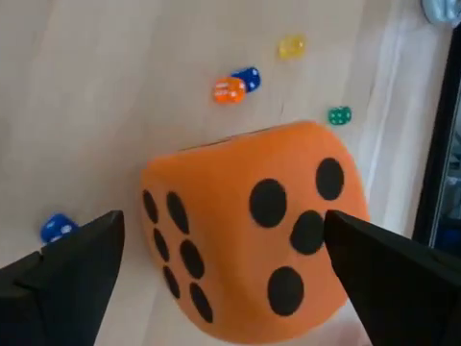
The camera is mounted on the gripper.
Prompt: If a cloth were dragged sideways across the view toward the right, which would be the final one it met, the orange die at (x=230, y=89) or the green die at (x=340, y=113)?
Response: the green die

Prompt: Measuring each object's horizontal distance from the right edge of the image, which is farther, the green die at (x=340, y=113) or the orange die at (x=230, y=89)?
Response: the orange die

